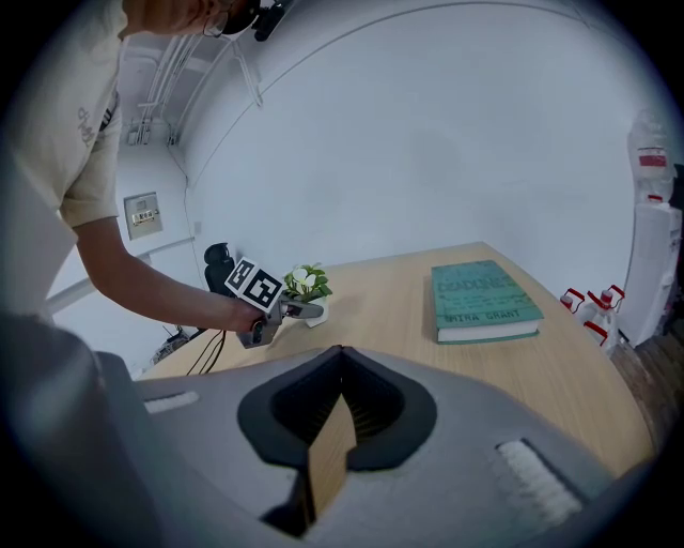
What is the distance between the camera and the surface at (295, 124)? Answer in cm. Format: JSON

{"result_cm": 72.7}

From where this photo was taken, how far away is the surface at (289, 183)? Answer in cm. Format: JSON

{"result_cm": 89.8}

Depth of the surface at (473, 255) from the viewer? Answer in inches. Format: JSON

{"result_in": 18.4}

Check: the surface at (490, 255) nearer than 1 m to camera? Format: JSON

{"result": true}

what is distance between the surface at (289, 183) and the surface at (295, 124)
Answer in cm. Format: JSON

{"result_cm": 36.0}

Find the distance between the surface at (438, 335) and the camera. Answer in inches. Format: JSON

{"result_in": 8.3}

